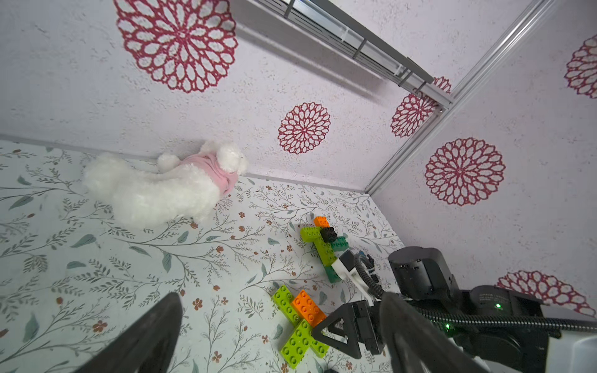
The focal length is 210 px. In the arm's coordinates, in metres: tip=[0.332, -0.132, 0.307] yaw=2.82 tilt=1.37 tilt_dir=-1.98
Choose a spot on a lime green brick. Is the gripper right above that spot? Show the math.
Lime green brick: at (283, 298)
Going straight down, the gripper lands: below the image
Offset right in the image ≈ 0.134 m
Offset up in the image ≈ 0.143 m
Image right, in the arm's axes = (cos(yaw), sin(yaw)) = (cos(2.82), sin(2.82)) = (-0.949, 0.316)
Image up, in the arm's axes = (-sin(yaw), cos(yaw)) = (-0.316, -0.949)
Move = offset right * image right + offset up * image up = 0.134 * (-0.949, 0.316) + 0.143 * (-0.316, -0.949) = (-0.172, -0.093) m
New position = tip + move = (0.332, -0.132) + (-0.172, -0.093) = (0.160, -0.225) m
Length of the move = sqrt((-0.172)^2 + (-0.093)^2) = 0.196 m
Lined up (within 0.02 m)? 0.196 >= 0.02, so no
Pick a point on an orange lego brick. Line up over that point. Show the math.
Orange lego brick: at (303, 303)
Going straight down, the gripper lands: below the image
Offset right in the image ≈ 0.170 m
Offset up in the image ≈ 0.134 m
Image right, in the arm's axes = (cos(yaw), sin(yaw)) = (cos(2.82), sin(2.82)) = (-0.949, 0.316)
Image up, in the arm's axes = (-sin(yaw), cos(yaw)) = (-0.316, -0.949)
Move = offset right * image right + offset up * image up = 0.170 * (-0.949, 0.316) + 0.134 * (-0.316, -0.949) = (-0.204, -0.073) m
New position = tip + move = (0.332, -0.132) + (-0.204, -0.073) = (0.128, -0.205) m
Length of the move = sqrt((-0.204)^2 + (-0.073)^2) = 0.217 m
Lined up already (within 0.02 m)? 0.217 >= 0.02, so no
